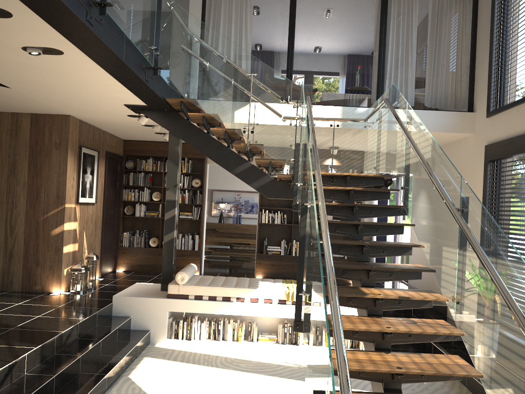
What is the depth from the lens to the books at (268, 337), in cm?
657.1
